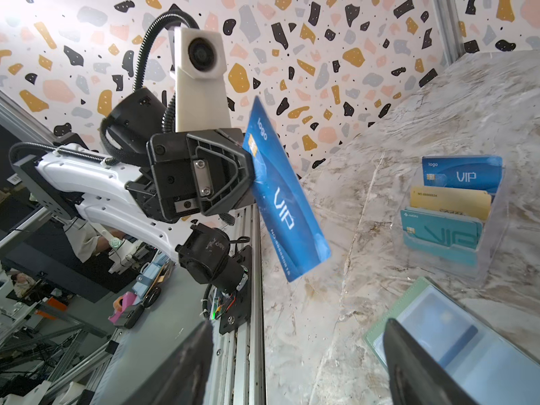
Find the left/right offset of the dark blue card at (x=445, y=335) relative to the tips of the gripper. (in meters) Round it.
0.15 m right.
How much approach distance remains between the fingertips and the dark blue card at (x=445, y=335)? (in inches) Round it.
3 in.
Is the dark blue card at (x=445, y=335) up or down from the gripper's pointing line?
Down.
